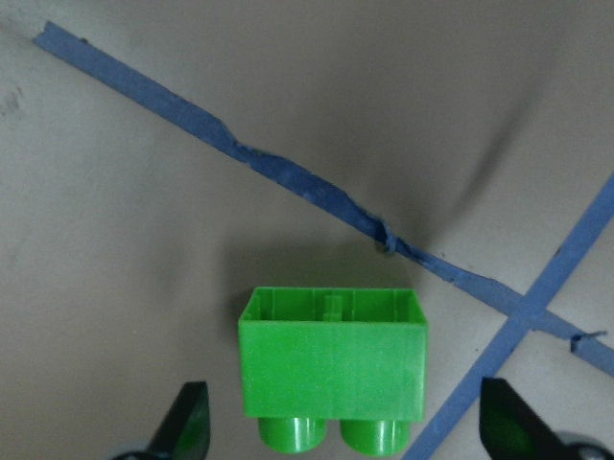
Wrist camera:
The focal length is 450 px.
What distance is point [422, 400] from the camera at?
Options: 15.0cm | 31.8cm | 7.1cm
15.0cm
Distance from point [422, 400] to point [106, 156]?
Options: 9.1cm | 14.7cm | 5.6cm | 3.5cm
14.7cm
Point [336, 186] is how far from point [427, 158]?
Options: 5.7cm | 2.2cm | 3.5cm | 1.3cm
3.5cm
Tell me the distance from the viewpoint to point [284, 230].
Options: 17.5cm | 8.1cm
17.5cm
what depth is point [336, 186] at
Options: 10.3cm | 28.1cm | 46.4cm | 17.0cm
17.0cm
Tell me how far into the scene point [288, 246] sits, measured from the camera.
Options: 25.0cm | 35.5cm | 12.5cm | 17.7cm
17.7cm
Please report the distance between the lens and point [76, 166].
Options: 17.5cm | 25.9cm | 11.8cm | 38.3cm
17.5cm
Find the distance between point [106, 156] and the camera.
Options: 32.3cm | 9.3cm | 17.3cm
17.3cm
